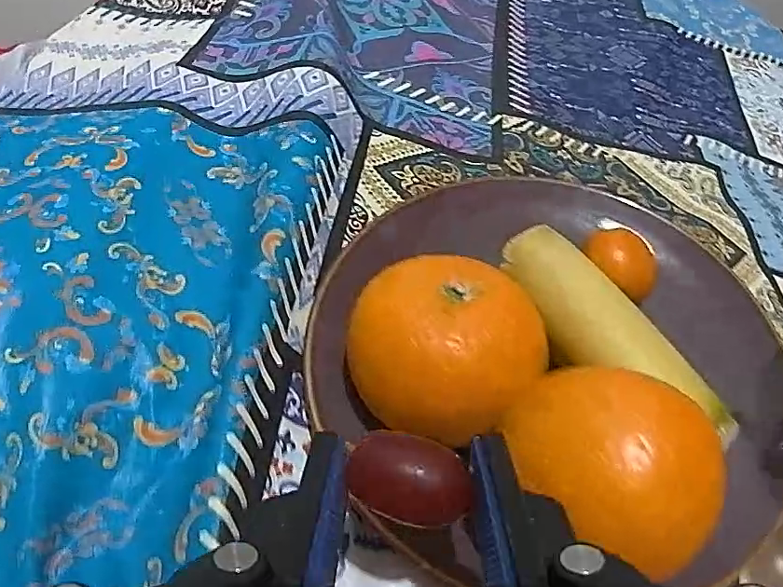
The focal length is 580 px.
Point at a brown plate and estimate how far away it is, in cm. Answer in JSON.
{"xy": [698, 303], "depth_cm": 23.2}
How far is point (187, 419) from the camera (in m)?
0.170
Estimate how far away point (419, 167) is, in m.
0.289
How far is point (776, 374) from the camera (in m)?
0.204
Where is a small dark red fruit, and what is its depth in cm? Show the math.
Location: (408, 479)
Opposite edges: (400, 523), (420, 437)
Apparent span = √((420 − 400)² + (523 − 437)²) = 88 px
True span ≈ 1.8 cm
Distance = focal length × true span ÷ apparent span = 580 × 1.8 ÷ 88 = 11.9 cm
